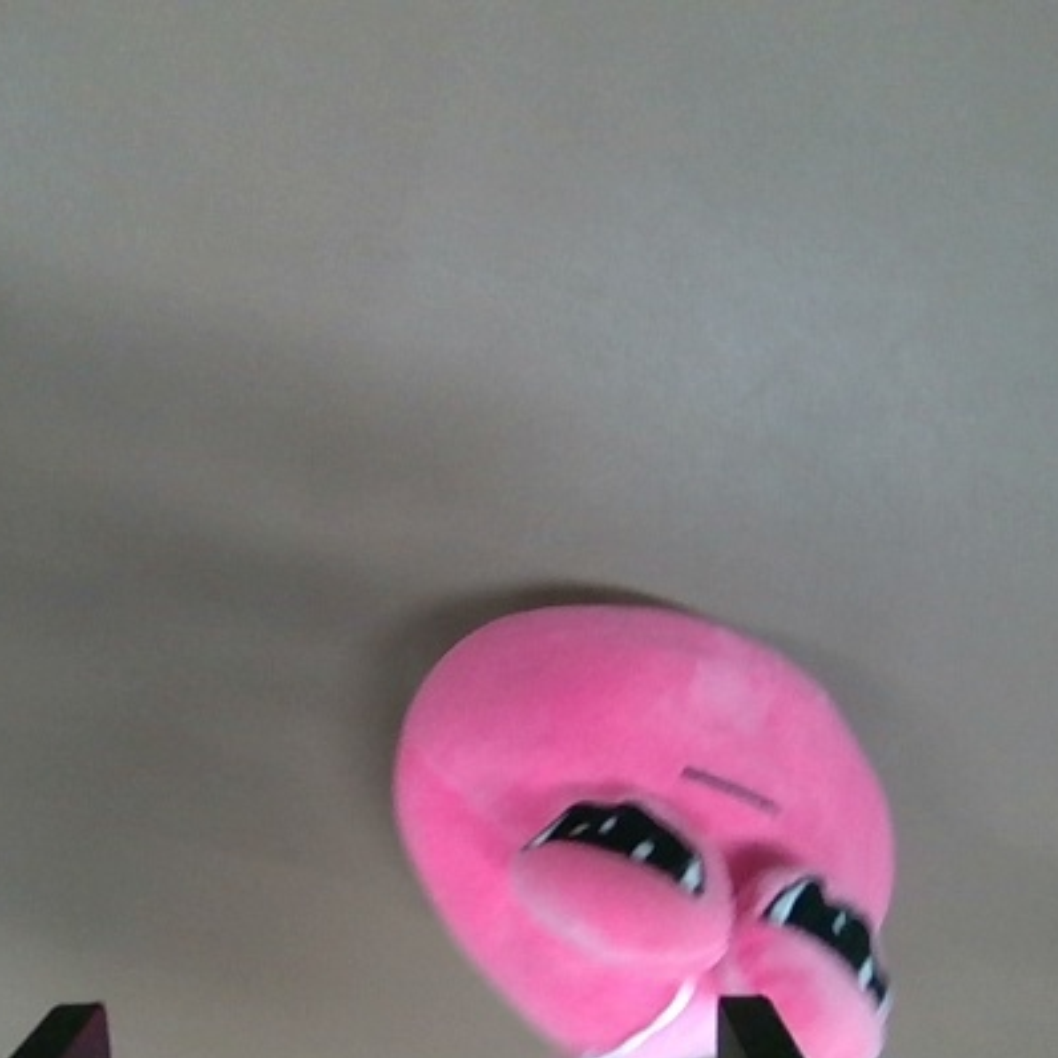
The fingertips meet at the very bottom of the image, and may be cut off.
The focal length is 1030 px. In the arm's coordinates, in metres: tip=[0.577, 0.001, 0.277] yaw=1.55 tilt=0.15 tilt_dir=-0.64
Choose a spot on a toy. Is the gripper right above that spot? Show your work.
Toy: at (649, 772)
Going straight down, the gripper lands at: (495, 680)
Error right in the image ≈ 0.050 m
Error up in the image ≈ -0.020 m
Image right, in the arm's axes = (cos(yaw), sin(yaw)) = (cos(1.55), sin(1.55)) = (0.021, 1.000)
Image up, in the arm's axes = (-sin(yaw), cos(yaw)) = (-1.000, 0.021)
Move = error right × image right + error up × image up = 0.050 × (0.021, 1.000) + (-0.020) × (-1.000, 0.021) = (0.021, 0.050) m
New position = tip + move = (0.577, 0.001) + (0.021, 0.050) = (0.598, 0.051) m
Distance to move = √(0.021² + 0.050²) = 0.054 m
Lined up (within 0.02 m)? 0.054 ≥ 0.02, so no
